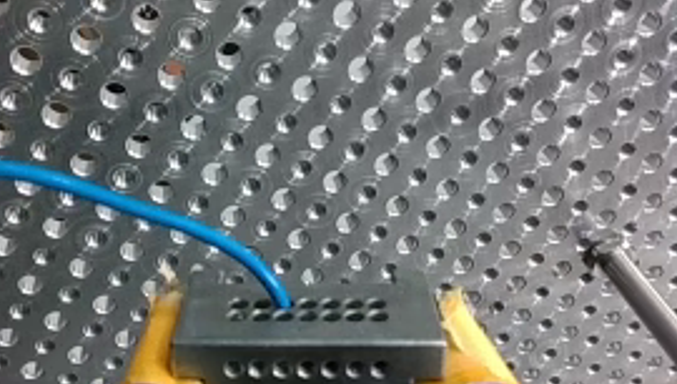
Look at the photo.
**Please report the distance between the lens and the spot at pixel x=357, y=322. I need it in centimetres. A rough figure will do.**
12 centimetres

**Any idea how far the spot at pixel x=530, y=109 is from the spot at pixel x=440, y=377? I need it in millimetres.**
177 millimetres

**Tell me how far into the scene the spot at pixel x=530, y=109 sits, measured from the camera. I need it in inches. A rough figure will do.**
11 inches

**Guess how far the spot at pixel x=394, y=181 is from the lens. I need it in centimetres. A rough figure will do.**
29 centimetres

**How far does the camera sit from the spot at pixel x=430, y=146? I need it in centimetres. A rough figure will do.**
28 centimetres

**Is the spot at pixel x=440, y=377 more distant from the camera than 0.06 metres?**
Yes

